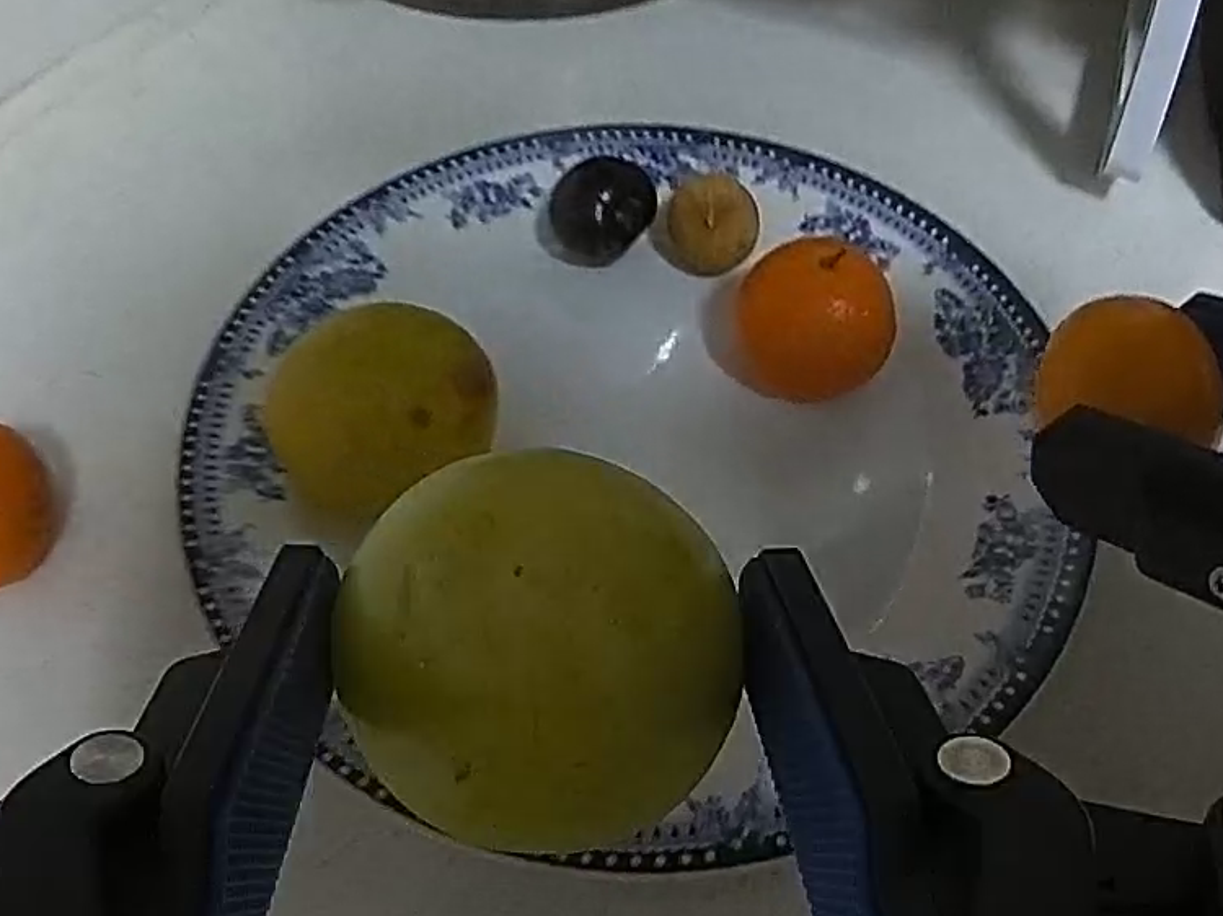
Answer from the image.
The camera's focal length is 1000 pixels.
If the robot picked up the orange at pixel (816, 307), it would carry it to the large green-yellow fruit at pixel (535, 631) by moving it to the left in the frame.
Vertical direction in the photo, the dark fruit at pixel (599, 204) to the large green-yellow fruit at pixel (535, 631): down.
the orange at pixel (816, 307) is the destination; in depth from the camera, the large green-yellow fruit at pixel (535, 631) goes farther
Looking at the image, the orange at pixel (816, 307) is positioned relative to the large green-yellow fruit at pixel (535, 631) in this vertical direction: up.
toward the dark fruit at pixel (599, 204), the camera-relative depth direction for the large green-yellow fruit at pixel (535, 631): farther
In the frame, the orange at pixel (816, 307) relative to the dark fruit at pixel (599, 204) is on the right.
